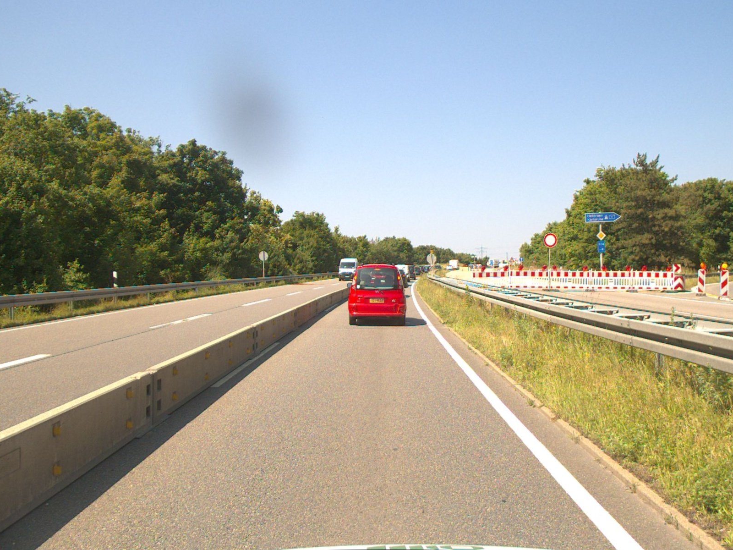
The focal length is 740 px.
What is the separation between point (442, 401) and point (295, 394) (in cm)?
184

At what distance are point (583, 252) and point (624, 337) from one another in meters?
72.1

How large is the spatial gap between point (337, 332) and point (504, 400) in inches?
385

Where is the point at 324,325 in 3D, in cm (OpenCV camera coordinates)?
(-116, 133, 2056)

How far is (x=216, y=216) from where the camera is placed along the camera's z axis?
6467 centimetres

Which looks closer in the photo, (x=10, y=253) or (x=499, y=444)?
(x=499, y=444)

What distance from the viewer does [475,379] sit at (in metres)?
10.4

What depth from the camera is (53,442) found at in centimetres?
490

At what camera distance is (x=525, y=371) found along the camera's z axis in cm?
995

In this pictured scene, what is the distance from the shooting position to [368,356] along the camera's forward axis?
43.5 ft

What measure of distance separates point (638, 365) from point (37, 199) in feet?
88.1

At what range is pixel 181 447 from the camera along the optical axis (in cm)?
646

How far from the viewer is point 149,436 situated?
22.5 feet

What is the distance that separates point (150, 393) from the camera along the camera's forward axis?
714cm

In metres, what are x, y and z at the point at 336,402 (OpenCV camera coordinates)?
(-0.35, 1.42, 8.67)

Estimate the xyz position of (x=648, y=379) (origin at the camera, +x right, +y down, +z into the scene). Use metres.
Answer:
(2.91, 1.03, 7.55)

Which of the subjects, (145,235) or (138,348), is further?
(145,235)

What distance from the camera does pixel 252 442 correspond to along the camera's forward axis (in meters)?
6.70

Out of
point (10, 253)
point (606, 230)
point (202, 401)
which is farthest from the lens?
point (606, 230)

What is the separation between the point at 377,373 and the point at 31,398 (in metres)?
4.72

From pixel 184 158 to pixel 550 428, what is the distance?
61.8 meters

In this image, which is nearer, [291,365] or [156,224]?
[291,365]

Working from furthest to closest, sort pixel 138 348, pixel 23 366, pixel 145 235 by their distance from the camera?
1. pixel 145 235
2. pixel 138 348
3. pixel 23 366
